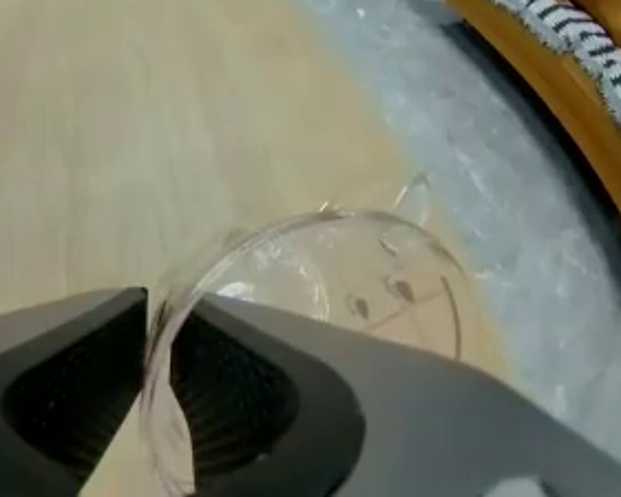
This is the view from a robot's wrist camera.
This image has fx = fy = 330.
### Does this frame include the wooden tabletop? Write 1 for yes and 0 for no.
1

